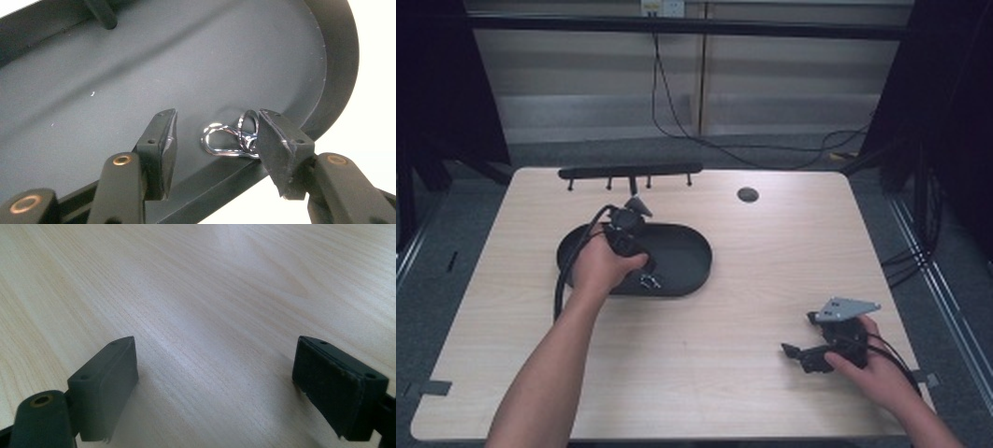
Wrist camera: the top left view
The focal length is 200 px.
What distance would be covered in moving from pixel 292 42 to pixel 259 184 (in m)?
0.116

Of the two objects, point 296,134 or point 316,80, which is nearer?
point 296,134

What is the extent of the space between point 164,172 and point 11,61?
0.143 meters

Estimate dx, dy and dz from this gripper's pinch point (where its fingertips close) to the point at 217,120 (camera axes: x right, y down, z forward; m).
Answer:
(0.005, -0.001, 0.038)

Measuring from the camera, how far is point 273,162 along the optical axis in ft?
0.284

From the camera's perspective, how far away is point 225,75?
0.511 ft

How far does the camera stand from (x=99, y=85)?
144 mm

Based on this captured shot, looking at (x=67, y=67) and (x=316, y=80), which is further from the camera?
(x=316, y=80)

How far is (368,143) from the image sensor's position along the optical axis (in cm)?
16.6

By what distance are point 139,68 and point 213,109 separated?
6.2cm

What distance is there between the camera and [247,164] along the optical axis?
0.152m

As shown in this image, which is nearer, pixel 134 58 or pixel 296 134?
pixel 296 134

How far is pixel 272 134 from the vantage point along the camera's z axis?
0.087 m

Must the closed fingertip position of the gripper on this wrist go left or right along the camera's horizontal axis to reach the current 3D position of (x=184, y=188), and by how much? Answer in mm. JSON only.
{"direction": "left", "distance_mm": 19}

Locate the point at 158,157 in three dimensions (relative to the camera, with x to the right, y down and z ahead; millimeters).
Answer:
(-14, 16, 72)

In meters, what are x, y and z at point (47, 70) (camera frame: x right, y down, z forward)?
(-0.105, -0.029, 0.141)

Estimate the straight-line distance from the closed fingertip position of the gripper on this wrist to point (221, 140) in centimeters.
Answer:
4.1

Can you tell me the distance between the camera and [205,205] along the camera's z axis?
13.5 cm

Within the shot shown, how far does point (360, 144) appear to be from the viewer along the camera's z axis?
16.5cm

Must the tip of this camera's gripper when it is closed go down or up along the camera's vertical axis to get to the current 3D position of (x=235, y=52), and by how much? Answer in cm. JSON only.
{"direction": "up", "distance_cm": 5.4}

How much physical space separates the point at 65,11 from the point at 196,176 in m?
0.142

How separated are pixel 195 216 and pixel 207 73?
100mm

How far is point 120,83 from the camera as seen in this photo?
0.146 m

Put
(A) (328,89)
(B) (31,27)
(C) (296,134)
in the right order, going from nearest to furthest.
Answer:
1. (C) (296,134)
2. (B) (31,27)
3. (A) (328,89)

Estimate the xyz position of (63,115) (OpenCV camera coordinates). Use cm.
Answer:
(-9.4, 0.2, 14.0)

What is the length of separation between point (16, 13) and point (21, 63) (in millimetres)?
37

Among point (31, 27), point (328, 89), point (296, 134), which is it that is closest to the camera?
point (296, 134)
